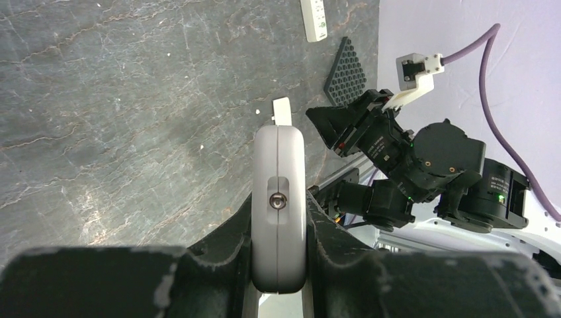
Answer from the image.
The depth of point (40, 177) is 198 millimetres.
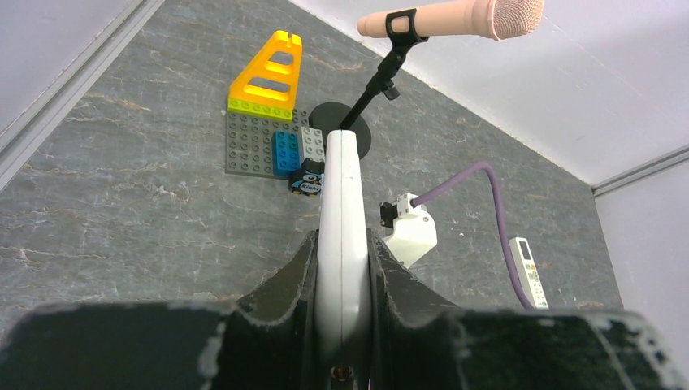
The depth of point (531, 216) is 779 millimetres.
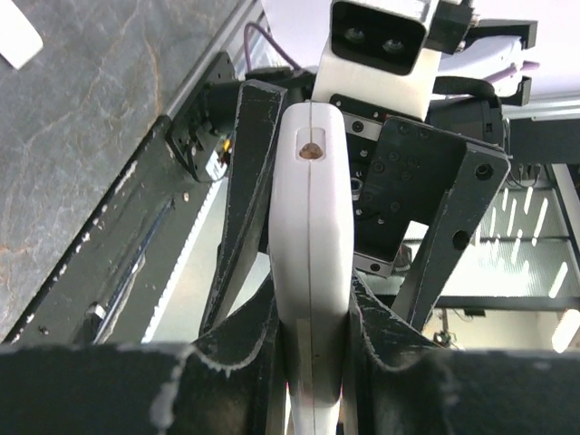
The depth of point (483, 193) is 173 millimetres.
